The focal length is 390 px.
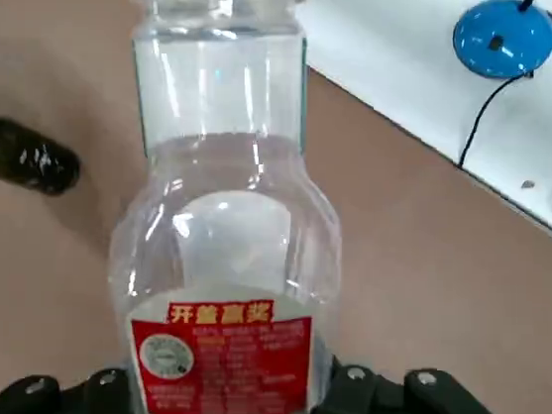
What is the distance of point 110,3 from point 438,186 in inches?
26.05

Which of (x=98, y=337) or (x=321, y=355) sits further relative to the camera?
(x=98, y=337)

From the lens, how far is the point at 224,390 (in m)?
0.104

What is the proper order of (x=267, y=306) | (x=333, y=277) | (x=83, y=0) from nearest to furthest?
(x=267, y=306)
(x=333, y=277)
(x=83, y=0)

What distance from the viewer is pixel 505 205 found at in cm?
54.4

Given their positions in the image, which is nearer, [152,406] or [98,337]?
[152,406]

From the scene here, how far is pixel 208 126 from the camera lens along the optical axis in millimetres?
129

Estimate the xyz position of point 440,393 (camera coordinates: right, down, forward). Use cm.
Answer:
(4.7, 5.3, 11.1)

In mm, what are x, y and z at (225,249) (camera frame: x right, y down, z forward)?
(-15, 12, 111)

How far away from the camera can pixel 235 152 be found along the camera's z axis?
0.424 ft

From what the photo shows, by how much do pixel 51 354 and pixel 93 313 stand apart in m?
0.087

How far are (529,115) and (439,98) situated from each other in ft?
0.413

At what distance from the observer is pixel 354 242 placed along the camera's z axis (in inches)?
21.93

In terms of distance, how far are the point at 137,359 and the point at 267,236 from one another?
0.160 feet

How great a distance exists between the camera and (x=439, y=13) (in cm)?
61.7

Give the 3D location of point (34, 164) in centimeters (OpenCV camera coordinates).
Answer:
(-34.3, -6.0, 52.9)

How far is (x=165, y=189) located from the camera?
124 mm

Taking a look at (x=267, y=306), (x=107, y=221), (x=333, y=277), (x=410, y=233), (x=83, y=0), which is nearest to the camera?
(x=267, y=306)

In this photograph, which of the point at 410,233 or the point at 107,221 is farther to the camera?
the point at 107,221

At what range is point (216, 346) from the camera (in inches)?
4.00

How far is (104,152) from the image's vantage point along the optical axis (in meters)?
0.633

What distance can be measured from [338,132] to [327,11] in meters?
0.225

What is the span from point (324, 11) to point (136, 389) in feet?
2.214
